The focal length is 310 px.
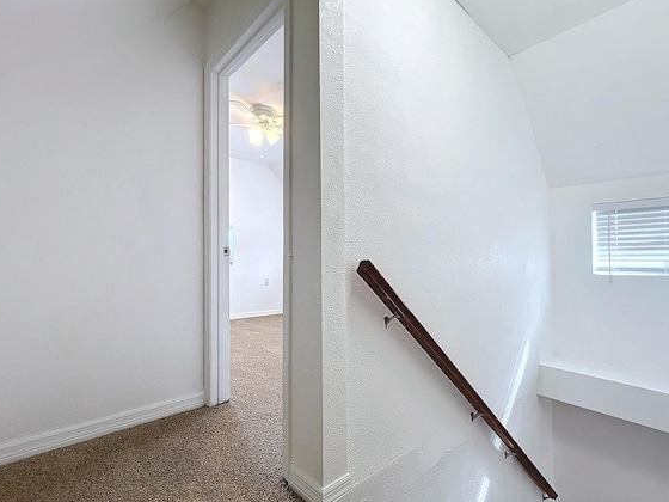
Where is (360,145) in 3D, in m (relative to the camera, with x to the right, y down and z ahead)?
(0.10, -0.44, 1.32)

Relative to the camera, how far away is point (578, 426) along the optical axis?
9.26 ft

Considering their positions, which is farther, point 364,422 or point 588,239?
point 588,239

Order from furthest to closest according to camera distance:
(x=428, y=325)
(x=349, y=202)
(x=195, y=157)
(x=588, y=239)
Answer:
(x=588, y=239) → (x=195, y=157) → (x=428, y=325) → (x=349, y=202)

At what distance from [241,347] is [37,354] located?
2.07m

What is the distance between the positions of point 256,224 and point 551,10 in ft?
15.6

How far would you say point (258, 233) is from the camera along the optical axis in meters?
5.76

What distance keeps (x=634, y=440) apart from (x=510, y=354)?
1.49 metres

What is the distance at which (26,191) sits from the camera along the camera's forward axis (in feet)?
4.39

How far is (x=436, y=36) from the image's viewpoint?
1810 millimetres

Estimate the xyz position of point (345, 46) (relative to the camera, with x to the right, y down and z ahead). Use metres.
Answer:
(0.04, -0.83, 1.30)

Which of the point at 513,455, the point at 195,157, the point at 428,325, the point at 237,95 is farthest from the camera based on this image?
the point at 237,95

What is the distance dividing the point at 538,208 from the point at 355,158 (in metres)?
2.28

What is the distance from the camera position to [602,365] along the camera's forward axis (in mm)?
2710

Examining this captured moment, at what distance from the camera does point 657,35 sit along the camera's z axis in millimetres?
1957

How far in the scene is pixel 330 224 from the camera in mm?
1156

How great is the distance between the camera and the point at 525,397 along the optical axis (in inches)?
99.1

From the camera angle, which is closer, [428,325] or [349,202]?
[349,202]

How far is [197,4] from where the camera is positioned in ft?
6.40

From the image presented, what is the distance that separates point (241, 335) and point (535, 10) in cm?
398

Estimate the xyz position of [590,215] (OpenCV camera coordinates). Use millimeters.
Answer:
(2245, -302, 2819)

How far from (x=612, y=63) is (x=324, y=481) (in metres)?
2.94

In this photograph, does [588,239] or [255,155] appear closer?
[588,239]
